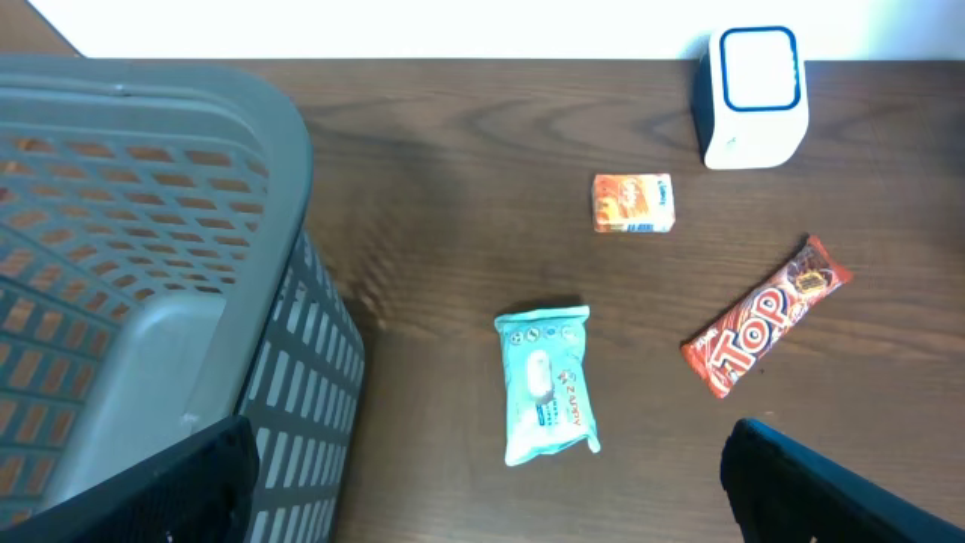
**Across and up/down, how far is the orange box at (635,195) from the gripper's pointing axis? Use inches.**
Right 5.7 inches; down 2.7 inches.

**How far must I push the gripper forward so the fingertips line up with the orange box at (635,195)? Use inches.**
15.4 inches.

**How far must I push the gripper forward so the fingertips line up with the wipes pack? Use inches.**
9.0 inches.

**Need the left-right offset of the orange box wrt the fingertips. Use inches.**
Right 5.7 inches.

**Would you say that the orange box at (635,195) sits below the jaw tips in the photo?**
No.

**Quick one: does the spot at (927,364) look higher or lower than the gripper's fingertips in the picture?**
Higher.

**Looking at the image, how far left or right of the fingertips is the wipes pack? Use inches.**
Right 2.1 inches.

